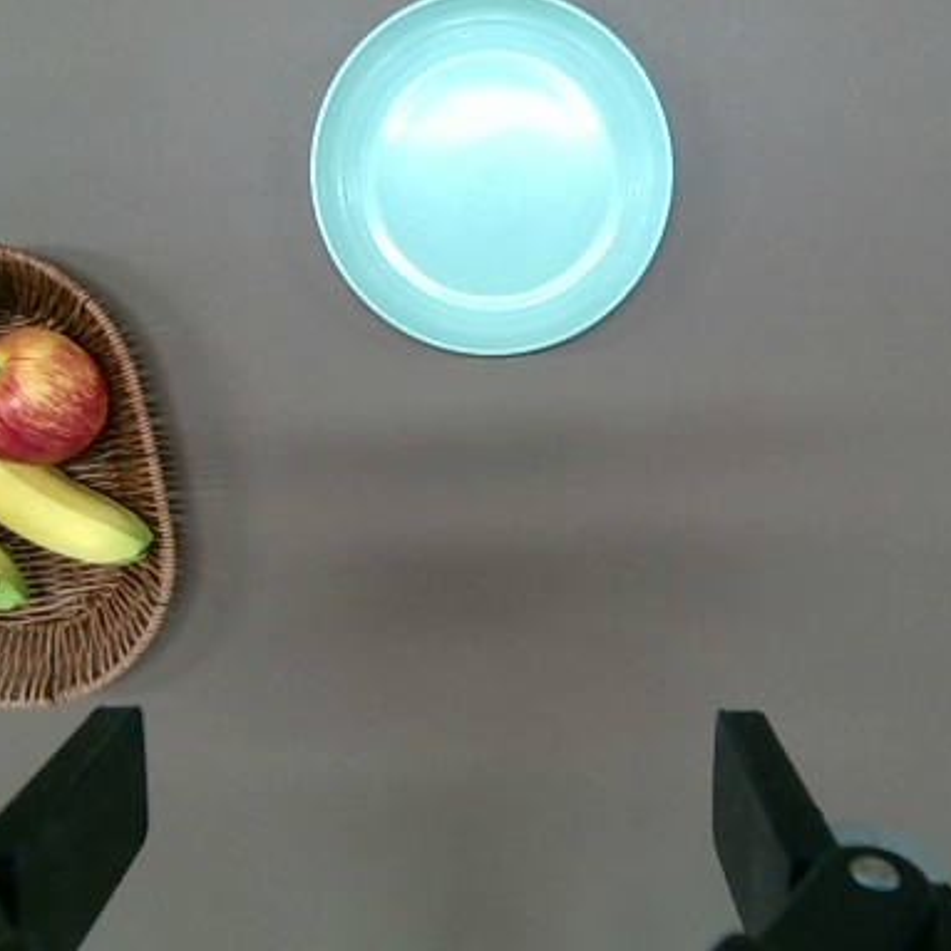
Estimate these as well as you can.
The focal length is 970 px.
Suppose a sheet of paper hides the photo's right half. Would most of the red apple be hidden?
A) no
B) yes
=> A) no
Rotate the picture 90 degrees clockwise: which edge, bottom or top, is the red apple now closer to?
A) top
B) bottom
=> A) top
